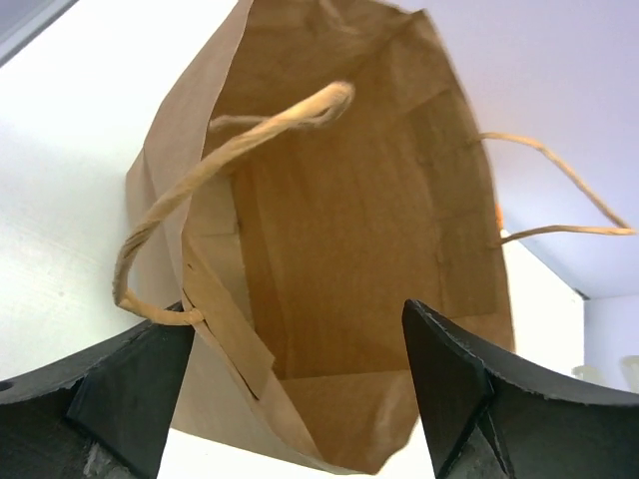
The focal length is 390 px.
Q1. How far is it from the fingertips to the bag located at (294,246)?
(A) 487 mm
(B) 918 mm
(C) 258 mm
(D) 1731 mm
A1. C

